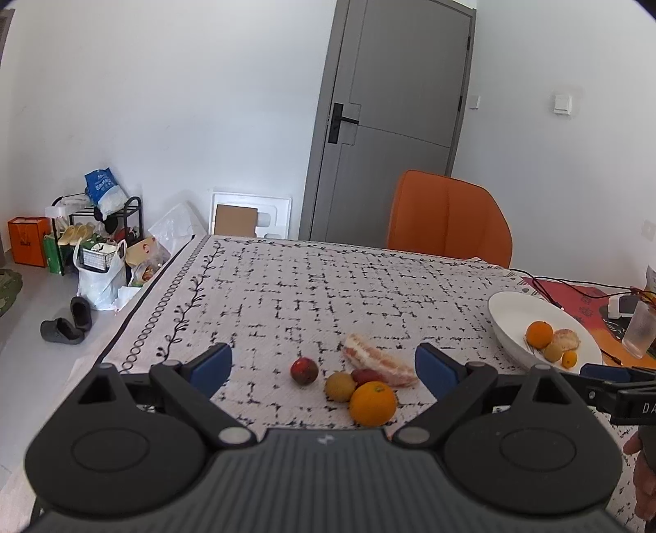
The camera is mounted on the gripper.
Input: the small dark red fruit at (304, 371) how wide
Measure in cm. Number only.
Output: 2.4
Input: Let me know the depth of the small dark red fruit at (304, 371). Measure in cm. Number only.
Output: 25.7
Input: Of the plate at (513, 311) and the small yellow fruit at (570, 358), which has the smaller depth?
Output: small yellow fruit
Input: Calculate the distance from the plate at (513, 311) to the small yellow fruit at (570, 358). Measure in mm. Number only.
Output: 127
